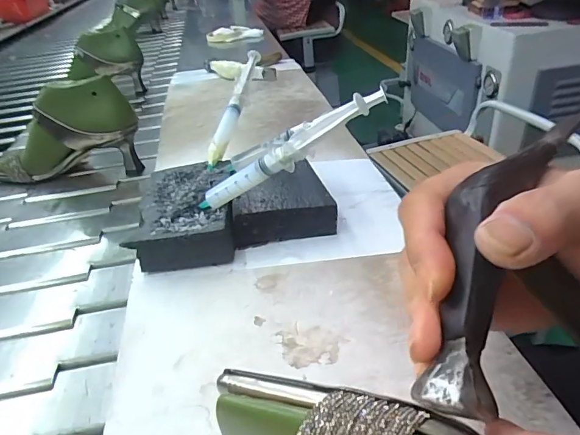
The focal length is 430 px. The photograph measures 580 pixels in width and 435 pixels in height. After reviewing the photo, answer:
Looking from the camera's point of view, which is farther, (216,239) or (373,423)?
(216,239)

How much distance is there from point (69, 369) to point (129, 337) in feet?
0.30

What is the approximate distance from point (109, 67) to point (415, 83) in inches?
57.46

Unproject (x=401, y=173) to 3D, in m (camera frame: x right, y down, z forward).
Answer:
(0.287, -0.113, 1.102)

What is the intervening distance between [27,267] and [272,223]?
29.3cm

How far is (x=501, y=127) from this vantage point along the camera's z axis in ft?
4.37

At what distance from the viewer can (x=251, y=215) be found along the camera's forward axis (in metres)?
0.36

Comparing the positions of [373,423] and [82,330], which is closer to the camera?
[373,423]

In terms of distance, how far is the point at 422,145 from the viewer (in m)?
1.11

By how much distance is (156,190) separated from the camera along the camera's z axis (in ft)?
1.31

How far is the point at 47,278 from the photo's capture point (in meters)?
0.45

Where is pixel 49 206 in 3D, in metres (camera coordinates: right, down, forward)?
(-0.329, -0.015, 0.588)

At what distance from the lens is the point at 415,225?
18.2cm

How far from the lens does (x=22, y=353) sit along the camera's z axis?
14.43 inches

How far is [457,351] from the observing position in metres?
0.16

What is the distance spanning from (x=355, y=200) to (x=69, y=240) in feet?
1.09

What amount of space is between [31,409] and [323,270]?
24.2 cm

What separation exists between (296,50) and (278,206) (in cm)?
202.1

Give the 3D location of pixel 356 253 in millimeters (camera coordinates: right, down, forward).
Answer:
(55, 29, 355)

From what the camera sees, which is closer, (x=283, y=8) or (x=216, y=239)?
(x=216, y=239)

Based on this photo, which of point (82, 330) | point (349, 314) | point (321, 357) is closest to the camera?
point (321, 357)

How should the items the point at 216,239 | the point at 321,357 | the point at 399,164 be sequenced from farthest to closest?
the point at 399,164
the point at 216,239
the point at 321,357

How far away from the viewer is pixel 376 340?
27.9 centimetres
